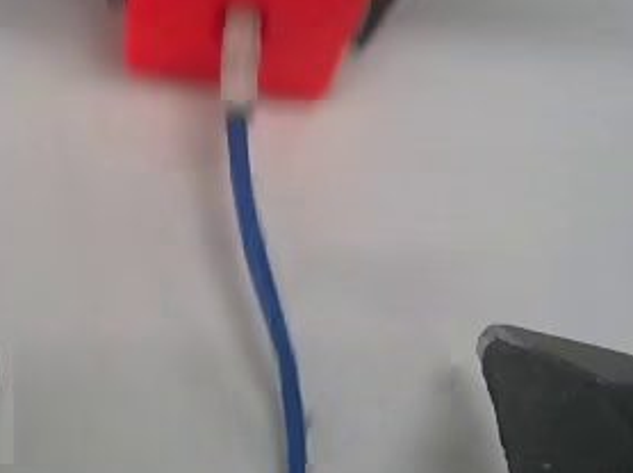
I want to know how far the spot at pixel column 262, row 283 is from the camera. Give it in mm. 114 millimeters.
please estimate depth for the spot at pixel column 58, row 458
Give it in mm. 97 millimeters.
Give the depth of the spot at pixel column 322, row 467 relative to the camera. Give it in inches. 4.1 inches.
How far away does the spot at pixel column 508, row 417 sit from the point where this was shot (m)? 0.100 meters.
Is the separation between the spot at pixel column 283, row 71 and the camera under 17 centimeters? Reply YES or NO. YES.
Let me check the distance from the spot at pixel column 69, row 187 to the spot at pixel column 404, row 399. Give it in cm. 5.1 centimeters.
